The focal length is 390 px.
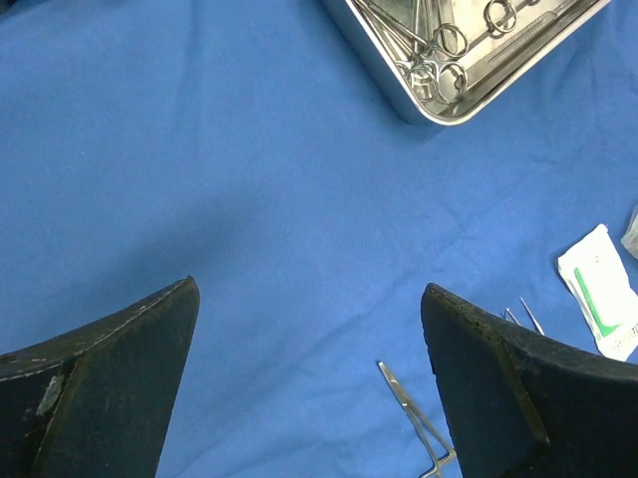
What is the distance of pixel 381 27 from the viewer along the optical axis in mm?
287

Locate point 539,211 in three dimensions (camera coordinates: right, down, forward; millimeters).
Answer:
(193, -25, 328)

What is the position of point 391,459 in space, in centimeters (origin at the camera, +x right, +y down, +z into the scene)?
(6.6, 18.1, 32.1)

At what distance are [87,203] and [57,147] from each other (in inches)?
1.54

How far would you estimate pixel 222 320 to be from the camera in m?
0.281

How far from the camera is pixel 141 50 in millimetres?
252

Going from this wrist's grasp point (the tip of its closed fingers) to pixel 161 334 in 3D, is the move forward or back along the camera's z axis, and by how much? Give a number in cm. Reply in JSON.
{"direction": "back", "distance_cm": 3.4}

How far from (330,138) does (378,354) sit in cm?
17.1

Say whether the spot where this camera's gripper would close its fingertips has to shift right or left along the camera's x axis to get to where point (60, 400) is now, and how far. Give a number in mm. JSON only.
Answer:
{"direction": "left", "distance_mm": 44}

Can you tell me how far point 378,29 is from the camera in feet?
0.940

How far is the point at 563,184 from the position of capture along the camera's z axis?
330 millimetres

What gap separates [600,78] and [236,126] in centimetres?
30.9

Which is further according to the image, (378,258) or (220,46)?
(378,258)

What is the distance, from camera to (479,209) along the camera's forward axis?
1.038 ft

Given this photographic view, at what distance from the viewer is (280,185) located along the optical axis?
282 mm

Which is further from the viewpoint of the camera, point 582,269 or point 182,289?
point 582,269

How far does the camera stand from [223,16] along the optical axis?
0.262 metres

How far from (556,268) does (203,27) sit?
341 mm

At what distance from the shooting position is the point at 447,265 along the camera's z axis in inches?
12.38

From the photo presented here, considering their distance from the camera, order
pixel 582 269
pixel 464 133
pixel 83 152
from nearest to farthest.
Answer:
pixel 83 152 < pixel 464 133 < pixel 582 269

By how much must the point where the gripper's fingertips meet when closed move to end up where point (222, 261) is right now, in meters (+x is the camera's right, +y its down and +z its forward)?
(-0.061, -0.005, 0.128)

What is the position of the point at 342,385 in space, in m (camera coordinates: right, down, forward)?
(0.024, 0.113, 0.305)

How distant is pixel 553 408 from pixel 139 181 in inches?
10.21

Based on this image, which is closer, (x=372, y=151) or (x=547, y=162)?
(x=372, y=151)

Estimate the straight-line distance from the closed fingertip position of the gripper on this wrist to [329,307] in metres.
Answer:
0.152

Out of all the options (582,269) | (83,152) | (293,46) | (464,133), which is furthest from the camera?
(582,269)

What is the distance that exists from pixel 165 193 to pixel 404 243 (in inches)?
7.06
